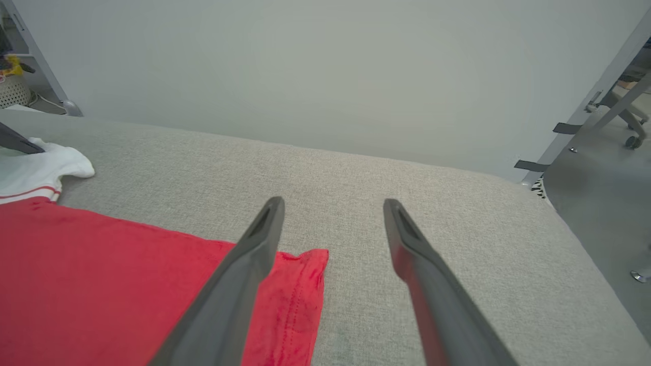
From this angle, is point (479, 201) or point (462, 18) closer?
point (479, 201)

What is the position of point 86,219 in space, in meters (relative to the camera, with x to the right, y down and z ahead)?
(-0.222, 0.036, 0.226)

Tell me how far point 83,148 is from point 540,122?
2.413 feet

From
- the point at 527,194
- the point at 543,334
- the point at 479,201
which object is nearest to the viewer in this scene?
the point at 543,334

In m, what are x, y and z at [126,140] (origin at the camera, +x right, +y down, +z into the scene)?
(-0.274, -0.056, 0.340)

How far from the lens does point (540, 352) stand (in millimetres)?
182

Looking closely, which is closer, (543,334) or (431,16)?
(543,334)

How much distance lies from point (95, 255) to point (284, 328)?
0.17 m

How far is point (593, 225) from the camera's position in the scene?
0.87m

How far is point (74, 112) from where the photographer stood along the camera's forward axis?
0.69 metres

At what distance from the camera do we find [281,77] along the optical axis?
0.49 metres

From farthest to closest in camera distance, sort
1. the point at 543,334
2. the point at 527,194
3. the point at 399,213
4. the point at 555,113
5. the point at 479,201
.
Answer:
the point at 555,113
the point at 527,194
the point at 479,201
the point at 543,334
the point at 399,213

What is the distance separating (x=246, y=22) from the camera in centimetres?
43.8

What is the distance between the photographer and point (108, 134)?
35.1 centimetres

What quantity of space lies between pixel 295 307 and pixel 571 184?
1.41m

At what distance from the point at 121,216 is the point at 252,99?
0.37 meters

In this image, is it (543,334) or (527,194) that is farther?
(527,194)

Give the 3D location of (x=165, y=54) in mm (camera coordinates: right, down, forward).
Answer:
(-330, -263, 510)

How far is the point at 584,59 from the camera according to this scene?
37.6 cm

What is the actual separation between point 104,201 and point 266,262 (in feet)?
0.86

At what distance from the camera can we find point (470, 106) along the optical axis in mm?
460

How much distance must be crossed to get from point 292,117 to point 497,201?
1.324 feet

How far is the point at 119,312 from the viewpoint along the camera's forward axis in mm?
173
